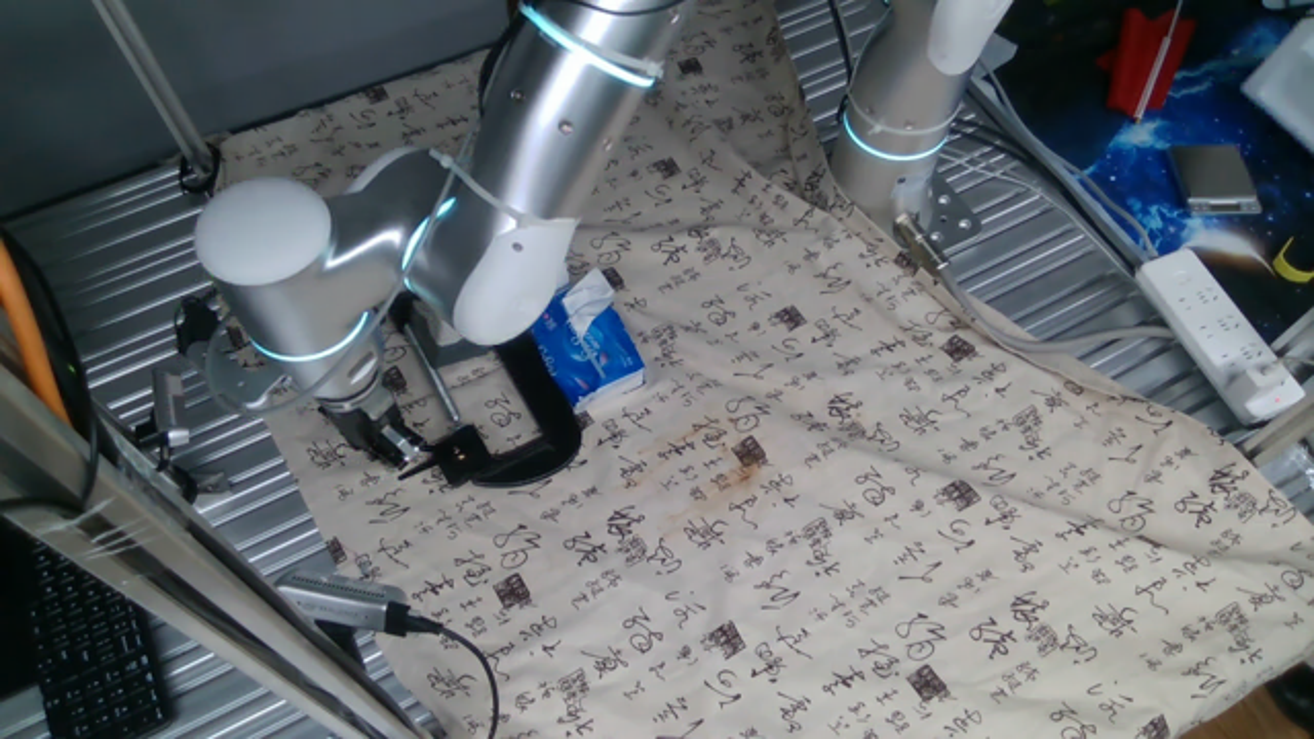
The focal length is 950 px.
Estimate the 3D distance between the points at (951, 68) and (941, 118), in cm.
7.8
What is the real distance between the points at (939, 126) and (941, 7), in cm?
18.7
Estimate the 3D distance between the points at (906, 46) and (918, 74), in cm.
3.5
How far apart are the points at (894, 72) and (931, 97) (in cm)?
4.9
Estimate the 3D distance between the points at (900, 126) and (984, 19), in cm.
15.3
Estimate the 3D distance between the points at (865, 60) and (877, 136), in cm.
8.7
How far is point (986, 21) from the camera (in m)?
0.94
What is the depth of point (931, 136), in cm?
107.3
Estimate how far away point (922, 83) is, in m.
1.00
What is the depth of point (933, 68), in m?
0.98
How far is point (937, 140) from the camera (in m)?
1.09
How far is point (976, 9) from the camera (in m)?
0.90
